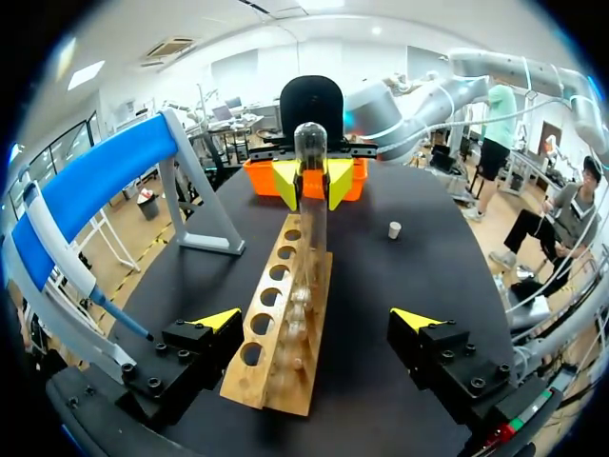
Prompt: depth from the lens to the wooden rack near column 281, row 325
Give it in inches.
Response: about 6.6 inches

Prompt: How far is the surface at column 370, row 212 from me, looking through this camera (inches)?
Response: about 16.9 inches

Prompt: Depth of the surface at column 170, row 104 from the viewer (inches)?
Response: about 63.0 inches

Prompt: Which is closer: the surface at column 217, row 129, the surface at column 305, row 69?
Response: the surface at column 217, row 129

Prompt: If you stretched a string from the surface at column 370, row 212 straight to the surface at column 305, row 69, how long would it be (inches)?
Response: about 202.1 inches

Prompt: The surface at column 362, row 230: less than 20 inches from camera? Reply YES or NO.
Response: YES

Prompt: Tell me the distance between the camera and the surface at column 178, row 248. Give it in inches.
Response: about 14.3 inches

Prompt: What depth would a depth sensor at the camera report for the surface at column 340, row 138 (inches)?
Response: about 8.0 inches

